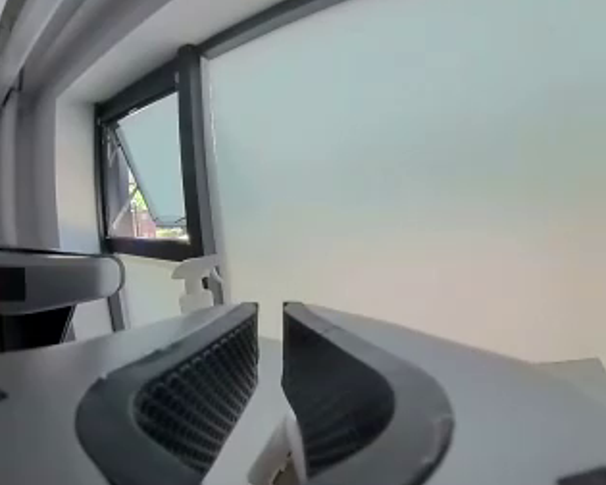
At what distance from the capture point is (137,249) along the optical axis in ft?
4.551

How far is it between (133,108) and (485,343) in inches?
68.11

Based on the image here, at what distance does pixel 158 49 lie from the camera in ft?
2.946

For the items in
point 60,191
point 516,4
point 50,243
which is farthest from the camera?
point 50,243

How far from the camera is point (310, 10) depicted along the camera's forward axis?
741 mm

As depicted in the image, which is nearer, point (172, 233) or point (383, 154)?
point (383, 154)

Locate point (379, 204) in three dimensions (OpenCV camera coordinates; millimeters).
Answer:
(228, -105, 850)

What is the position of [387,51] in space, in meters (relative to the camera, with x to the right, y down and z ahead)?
(0.261, -0.539, 0.711)

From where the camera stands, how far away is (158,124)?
128.8 centimetres

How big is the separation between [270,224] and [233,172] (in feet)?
0.829

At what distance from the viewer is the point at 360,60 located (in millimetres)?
756

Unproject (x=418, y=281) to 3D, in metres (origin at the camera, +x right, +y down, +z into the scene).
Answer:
(0.337, 0.123, 0.855)

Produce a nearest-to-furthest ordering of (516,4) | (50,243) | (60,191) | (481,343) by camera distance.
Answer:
(516,4), (481,343), (60,191), (50,243)

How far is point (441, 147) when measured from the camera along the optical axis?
2.381 ft

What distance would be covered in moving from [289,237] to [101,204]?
1.238m

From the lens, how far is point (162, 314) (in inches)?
58.06

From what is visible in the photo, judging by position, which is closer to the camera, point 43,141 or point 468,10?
point 468,10

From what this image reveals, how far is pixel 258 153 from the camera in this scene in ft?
3.296

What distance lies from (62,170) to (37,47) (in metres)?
0.728

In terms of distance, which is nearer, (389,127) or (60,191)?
(389,127)

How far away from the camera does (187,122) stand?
1.023m

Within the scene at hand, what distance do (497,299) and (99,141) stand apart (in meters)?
2.000

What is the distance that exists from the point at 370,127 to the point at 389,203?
228 millimetres
